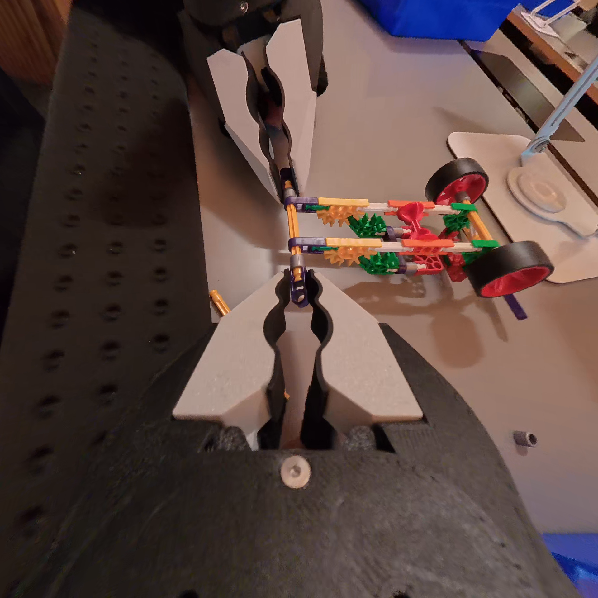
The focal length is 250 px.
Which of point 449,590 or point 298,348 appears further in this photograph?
point 298,348

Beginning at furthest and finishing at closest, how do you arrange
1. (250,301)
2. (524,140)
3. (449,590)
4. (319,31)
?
(524,140)
(319,31)
(250,301)
(449,590)

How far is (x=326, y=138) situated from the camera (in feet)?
0.897

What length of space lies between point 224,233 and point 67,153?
0.115 m

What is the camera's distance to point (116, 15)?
247 millimetres

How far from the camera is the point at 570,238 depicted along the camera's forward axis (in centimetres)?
28.6

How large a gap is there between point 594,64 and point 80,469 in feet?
1.673

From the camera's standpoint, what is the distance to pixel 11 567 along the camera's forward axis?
9.4 cm

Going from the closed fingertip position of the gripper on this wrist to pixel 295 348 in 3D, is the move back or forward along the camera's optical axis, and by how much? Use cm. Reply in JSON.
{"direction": "forward", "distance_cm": 1.9}

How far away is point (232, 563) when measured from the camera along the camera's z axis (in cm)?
3.9

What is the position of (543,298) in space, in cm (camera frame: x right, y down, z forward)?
(23.6, -0.1, 24.2)

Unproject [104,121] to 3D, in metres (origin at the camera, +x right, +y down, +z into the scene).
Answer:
(-0.148, -0.135, 0.191)

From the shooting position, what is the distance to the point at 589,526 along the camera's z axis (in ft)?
0.534

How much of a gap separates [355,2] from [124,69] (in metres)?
0.479

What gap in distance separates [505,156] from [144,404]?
1.528 feet

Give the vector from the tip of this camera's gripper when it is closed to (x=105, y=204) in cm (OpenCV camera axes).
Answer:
(-12.7, -4.7, 1.1)

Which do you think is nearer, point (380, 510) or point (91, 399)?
point (380, 510)

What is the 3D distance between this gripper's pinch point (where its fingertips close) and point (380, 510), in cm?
12.1

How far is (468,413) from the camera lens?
2.54 inches

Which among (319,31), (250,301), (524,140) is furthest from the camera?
(524,140)

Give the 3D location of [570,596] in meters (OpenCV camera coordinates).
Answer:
(0.042, 0.046, 0.039)

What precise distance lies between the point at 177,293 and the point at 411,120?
0.363 m

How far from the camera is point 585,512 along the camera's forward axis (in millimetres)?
166

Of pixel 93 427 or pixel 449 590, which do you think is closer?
pixel 449 590

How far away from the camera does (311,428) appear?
0.152m

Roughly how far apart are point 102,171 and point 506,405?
13.19 inches

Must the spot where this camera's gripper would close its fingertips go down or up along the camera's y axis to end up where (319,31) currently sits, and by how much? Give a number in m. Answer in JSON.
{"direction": "up", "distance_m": 0.150}
